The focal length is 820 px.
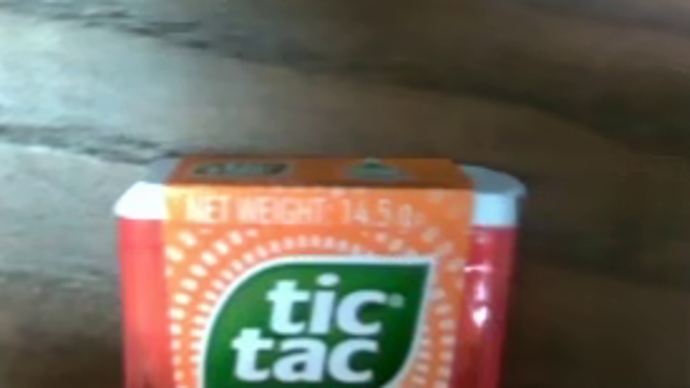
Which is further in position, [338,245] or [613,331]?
[613,331]

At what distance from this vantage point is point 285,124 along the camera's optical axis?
89 millimetres

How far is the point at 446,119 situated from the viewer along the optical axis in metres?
0.091

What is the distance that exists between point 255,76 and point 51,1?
2.3cm

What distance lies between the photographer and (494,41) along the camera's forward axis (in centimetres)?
9.0

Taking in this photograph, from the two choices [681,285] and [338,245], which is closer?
[338,245]

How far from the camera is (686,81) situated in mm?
92

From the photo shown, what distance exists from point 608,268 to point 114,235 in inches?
2.21

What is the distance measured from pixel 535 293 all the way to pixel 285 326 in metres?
0.032

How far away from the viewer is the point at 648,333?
3.85 inches

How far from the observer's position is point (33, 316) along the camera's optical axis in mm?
91

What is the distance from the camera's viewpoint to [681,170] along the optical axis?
0.094m

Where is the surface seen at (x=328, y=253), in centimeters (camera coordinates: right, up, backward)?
(-0.2, -0.6, -7.7)

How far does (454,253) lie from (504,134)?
0.020 m

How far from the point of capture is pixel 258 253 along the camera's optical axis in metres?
0.076

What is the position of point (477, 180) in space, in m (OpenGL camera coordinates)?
(0.013, 0.001, -0.083)

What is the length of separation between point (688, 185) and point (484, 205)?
31 millimetres

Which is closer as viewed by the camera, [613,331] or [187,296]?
[187,296]

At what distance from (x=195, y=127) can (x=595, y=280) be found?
4.9 centimetres

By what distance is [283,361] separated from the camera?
0.079m

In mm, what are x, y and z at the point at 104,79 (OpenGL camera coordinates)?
(-26, 13, -87)
